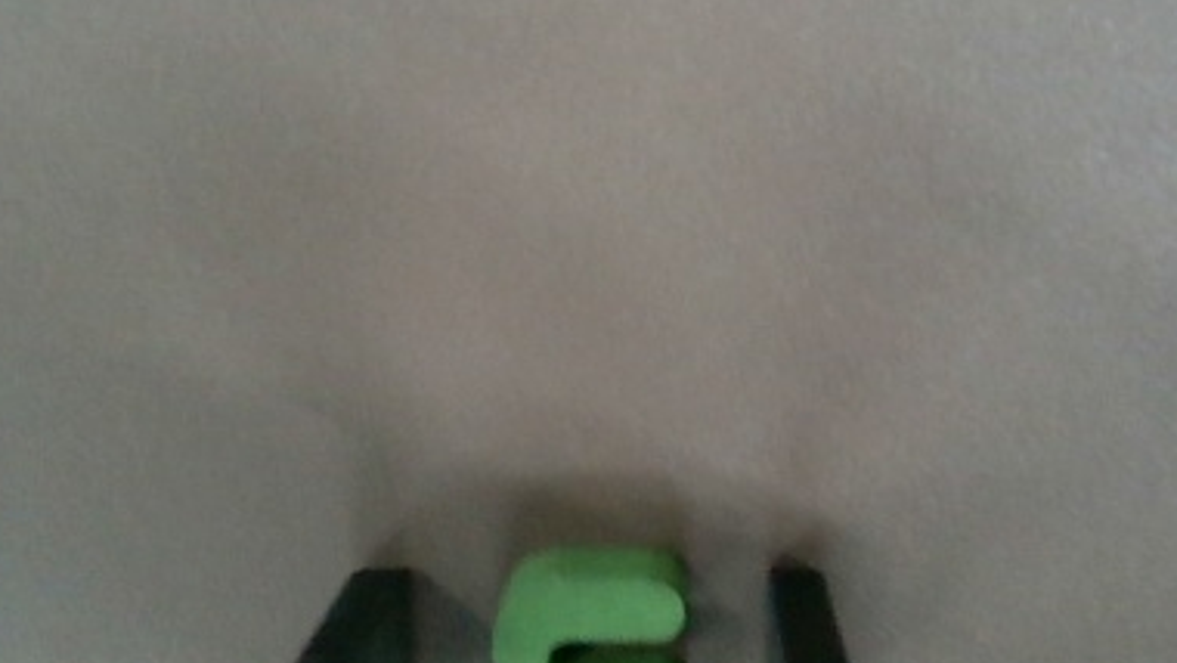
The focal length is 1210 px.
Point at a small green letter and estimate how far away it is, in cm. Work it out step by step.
Position in the image: (590, 618)
Opposite edges: (494, 647), (670, 647)
Apparent span = 670 - 494 = 176 px
Physical span ≈ 2.3 cm
Distance from the camera = focal length * physical span / apparent span = 1210 * 2.3 / 176 = 15.8 cm
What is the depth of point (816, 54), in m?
0.138
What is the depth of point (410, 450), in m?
0.149
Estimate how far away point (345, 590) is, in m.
0.152
